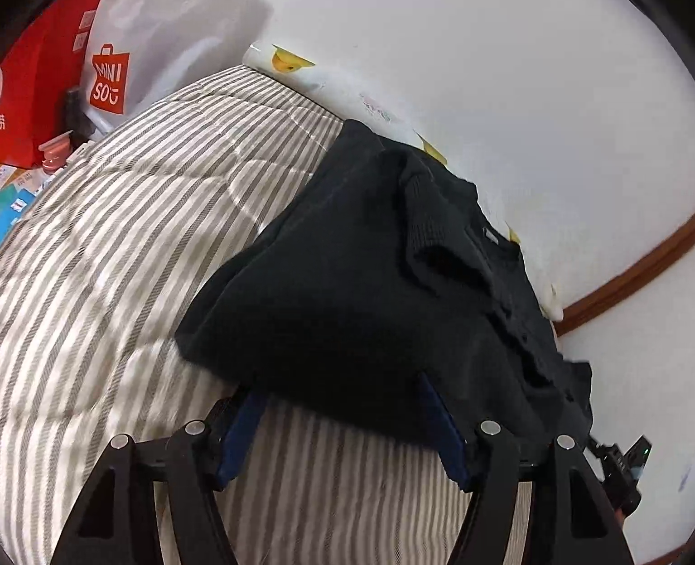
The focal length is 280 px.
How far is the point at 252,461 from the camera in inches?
3.59

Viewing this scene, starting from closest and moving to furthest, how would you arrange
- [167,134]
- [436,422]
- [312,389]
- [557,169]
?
[436,422]
[312,389]
[167,134]
[557,169]

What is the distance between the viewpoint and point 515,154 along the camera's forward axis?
0.374 m

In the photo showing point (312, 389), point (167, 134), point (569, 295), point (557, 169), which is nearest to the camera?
point (312, 389)

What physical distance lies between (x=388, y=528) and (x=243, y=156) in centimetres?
25.2

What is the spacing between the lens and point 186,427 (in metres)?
0.065

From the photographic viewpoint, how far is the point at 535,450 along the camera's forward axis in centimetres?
6.1

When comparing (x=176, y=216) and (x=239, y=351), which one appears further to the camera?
(x=176, y=216)

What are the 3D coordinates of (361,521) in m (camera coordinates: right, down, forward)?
(0.008, 0.116, 0.099)

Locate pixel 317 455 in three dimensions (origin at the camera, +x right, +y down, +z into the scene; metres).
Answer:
(-0.014, 0.078, 0.108)

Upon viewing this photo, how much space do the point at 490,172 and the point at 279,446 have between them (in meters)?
0.485

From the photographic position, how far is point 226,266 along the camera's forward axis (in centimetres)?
12.0

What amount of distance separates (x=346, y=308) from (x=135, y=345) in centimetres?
9.2

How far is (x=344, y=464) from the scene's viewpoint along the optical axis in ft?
0.371

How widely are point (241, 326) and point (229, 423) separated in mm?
40

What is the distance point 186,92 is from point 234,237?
0.558 ft

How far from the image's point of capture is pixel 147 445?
0.059 metres

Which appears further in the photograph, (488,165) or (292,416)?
(488,165)

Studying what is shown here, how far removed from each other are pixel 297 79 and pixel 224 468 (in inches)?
14.87

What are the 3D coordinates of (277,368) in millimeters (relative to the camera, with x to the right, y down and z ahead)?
(-29, 35, 107)

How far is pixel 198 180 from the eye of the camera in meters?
0.143

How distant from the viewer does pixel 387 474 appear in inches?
4.83
